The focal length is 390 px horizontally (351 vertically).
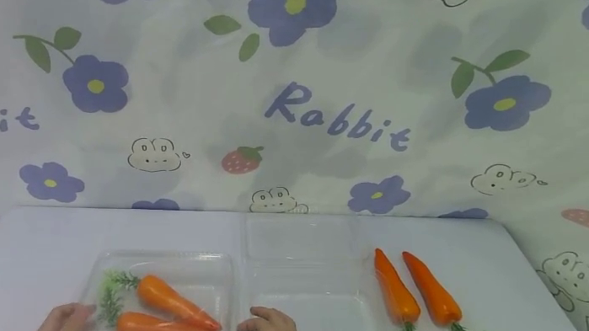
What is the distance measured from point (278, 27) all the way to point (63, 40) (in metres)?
0.30

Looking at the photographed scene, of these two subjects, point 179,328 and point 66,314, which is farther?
point 179,328

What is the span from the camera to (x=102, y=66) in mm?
534

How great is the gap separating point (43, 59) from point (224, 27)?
273 mm

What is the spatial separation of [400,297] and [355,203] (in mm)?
217

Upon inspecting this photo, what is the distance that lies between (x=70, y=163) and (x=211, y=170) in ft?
0.84

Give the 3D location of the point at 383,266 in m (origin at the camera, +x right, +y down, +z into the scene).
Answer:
(0.151, 0.195, 0.713)

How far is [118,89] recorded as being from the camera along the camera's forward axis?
1.844ft

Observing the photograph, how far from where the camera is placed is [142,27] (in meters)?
0.50

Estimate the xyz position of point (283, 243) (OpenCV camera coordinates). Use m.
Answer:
(-0.022, 0.160, 0.733)

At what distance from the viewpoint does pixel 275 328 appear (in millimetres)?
478

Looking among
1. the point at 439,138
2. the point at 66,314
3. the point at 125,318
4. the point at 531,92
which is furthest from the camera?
the point at 439,138

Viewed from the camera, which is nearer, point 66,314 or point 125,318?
point 66,314

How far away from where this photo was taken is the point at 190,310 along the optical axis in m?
0.58

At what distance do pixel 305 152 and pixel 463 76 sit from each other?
271mm

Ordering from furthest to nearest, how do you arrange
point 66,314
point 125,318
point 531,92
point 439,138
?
point 439,138 > point 531,92 > point 125,318 > point 66,314

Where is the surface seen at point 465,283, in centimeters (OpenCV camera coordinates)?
(28.0, 21.7, 69.8)

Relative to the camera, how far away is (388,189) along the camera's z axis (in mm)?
780

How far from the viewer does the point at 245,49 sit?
1.798 ft

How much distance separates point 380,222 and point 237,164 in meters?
0.33

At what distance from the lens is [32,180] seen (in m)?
0.69

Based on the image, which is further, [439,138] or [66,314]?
[439,138]

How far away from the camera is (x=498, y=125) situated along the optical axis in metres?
0.67
